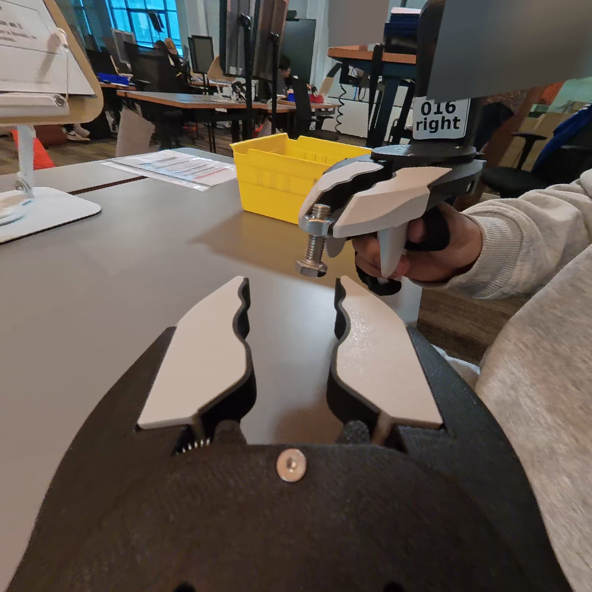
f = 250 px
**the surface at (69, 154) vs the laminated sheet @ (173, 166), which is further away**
the surface at (69, 154)

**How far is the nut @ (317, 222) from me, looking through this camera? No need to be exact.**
about 121 mm

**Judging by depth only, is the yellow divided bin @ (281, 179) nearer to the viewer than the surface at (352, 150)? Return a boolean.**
true

